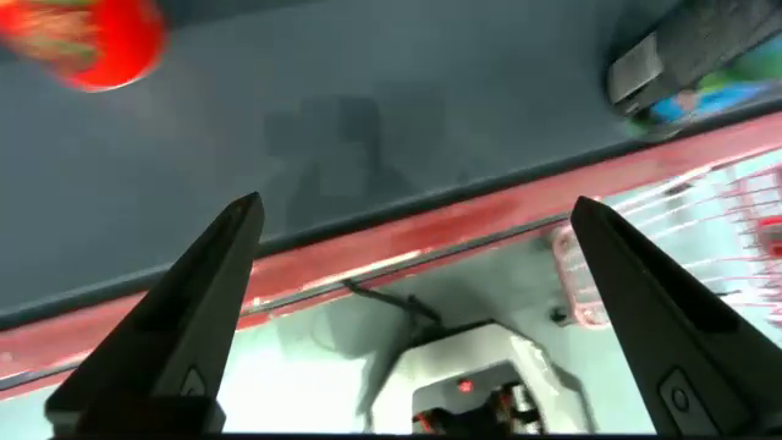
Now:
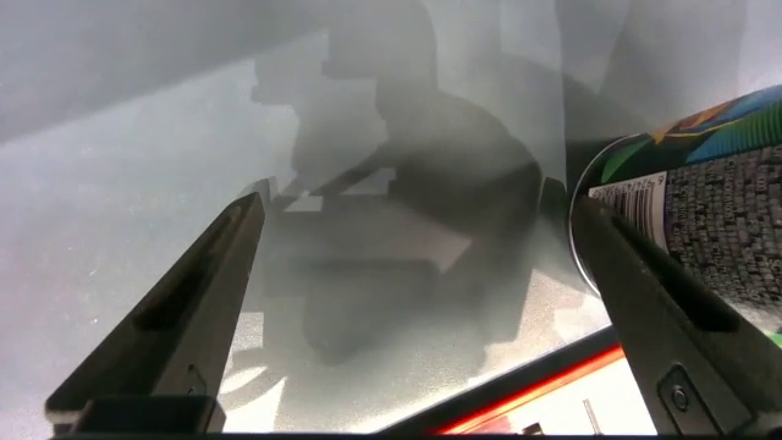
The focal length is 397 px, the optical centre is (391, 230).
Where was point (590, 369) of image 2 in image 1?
[651, 163]
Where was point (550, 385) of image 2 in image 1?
[630, 167]
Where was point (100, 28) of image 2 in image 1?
out of view
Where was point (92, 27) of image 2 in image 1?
out of view
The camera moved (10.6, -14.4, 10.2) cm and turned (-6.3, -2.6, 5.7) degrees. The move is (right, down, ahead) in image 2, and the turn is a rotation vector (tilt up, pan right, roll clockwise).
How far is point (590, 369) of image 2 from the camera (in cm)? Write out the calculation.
Match in image 1: (651, 163)
Lens distortion: small
With the camera's turn undone = (651, 163) rotated by (6.3, 2.6, -5.7) degrees = (675, 86)
Shift in y = 86 − 369 = -283 px
Pixels from centre = 86 − 230 = -144 px
Depth = (focal length × move down − pixels from centre × move ahead) ÷ shift = (397 × (-14.4) − (-144) × 10.2) ÷ (-283) = (-5716.8 − (-1468.8)) ÷ (-283) = -4248 ÷ (-283) = 15.0 cm
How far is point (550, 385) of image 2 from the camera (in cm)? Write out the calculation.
Match in image 1: (630, 167)
Lens distortion: small
With the camera's turn undone = (630, 167) rotated by (6.3, 2.6, -5.7) degrees = (652, 93)
Shift in y = 93 − 385 = -292 px
Pixels from centre = 93 − 230 = -137 px
Depth = (focal length × move down − pixels from centre × move ahead) ÷ shift = (397 × (-14.4) − (-137) × 10.2) ÷ (-292) = (-5716.8 − (-1397.4)) ÷ (-292) = -4319.4 ÷ (-292) = 14.8 cm
